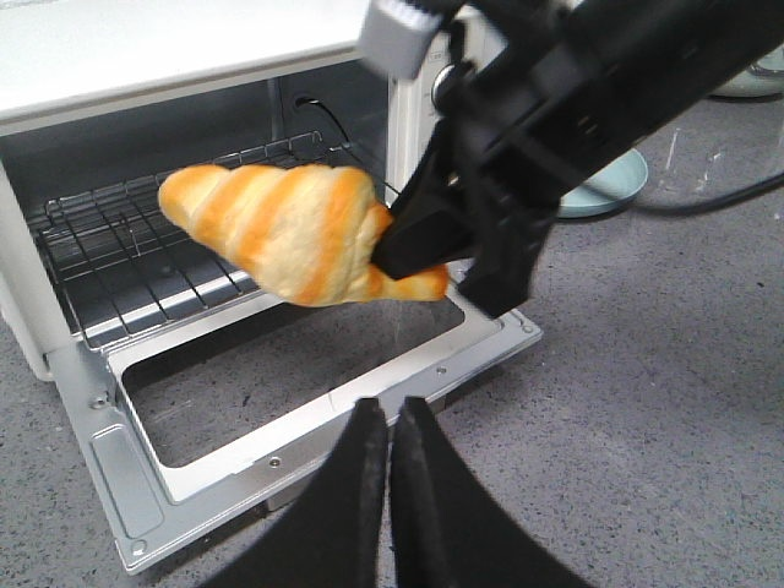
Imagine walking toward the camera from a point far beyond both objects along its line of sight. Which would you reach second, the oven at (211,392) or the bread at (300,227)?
the bread
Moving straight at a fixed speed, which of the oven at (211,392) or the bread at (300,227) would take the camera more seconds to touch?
the oven
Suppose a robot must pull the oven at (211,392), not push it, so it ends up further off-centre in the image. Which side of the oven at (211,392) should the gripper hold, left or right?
left
